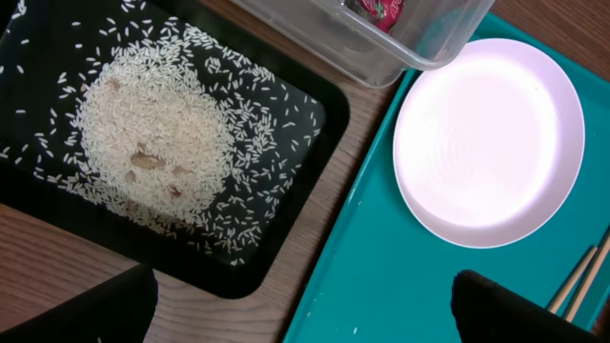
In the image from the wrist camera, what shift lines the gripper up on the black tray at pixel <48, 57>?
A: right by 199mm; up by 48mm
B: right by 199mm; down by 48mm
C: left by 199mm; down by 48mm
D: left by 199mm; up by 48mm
D
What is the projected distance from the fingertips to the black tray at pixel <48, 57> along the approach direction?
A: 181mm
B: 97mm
A
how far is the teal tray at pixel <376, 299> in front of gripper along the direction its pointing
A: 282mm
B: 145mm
B
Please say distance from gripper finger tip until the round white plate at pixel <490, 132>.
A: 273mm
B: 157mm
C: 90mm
A
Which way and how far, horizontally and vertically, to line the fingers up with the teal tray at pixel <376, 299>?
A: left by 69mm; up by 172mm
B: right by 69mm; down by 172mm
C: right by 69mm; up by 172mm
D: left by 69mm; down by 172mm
B
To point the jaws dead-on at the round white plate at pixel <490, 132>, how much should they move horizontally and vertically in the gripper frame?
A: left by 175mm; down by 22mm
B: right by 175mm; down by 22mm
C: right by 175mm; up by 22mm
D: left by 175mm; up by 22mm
B
